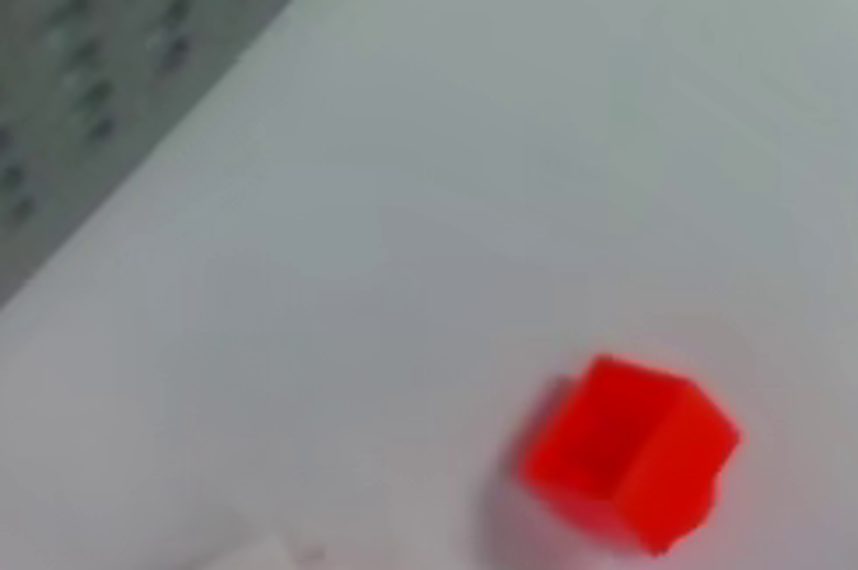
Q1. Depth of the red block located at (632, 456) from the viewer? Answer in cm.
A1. I'd estimate 21.0 centimetres.

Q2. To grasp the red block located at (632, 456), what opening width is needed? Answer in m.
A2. Somewhere near 0.018 metres.

